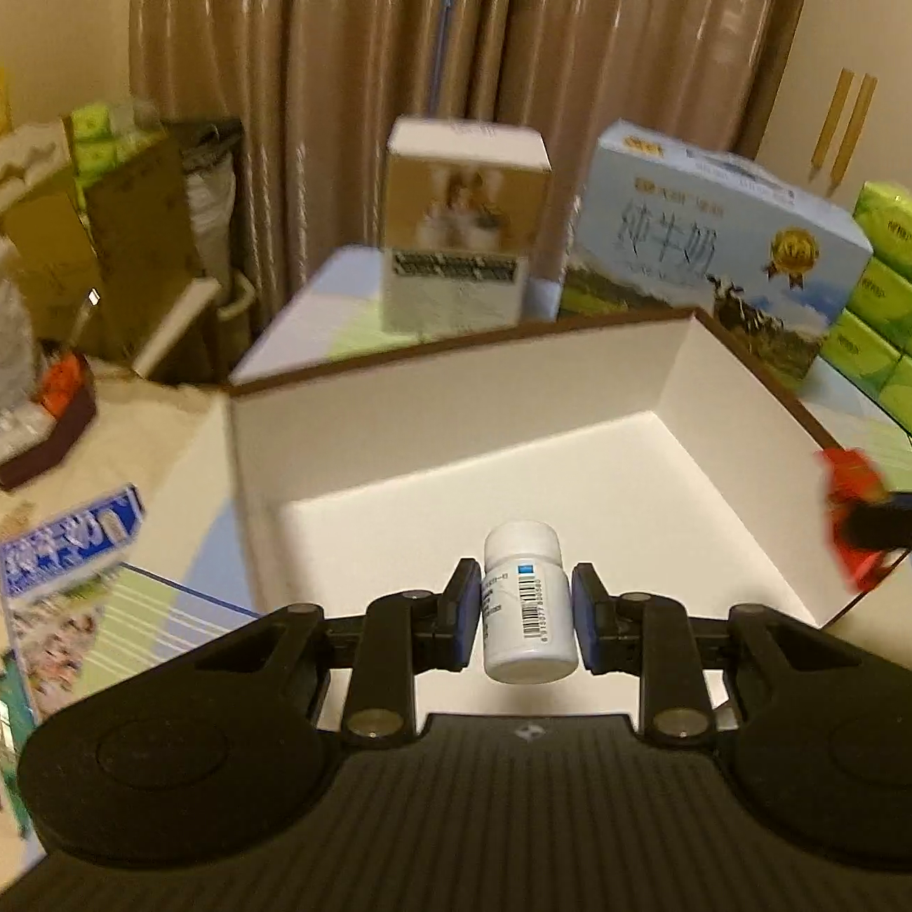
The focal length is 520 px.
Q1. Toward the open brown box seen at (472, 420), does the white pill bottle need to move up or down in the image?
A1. Up

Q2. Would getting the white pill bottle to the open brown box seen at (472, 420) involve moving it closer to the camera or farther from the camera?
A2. Farther

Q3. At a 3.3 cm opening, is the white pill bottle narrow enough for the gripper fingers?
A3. Yes

